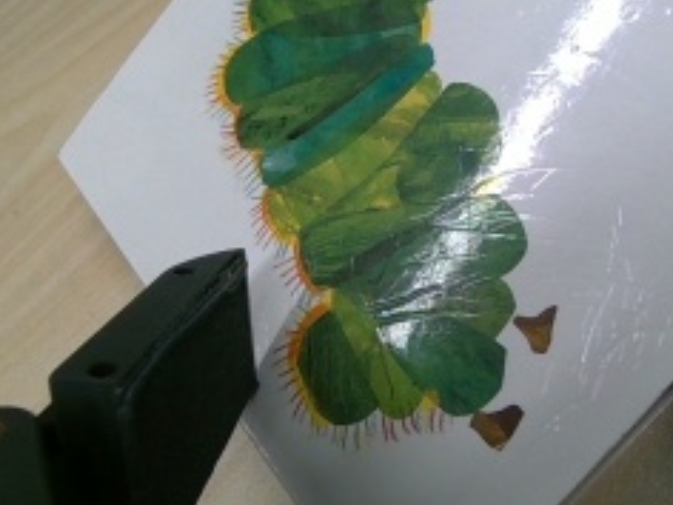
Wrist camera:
Input: Checking: how far is the point at x=172, y=95 from my camera right now? In centimeters, please. Just the number.
Output: 13.0
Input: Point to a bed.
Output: No bed in view.
Input: Point to the tilted book.
Output: x=571, y=132
Input: What's the spatial distance between the point at x=597, y=158 and the point at x=434, y=138? In centimeters, please. Just the number.
Output: 2.4
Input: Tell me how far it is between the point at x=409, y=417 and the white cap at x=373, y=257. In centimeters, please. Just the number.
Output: Not in view.
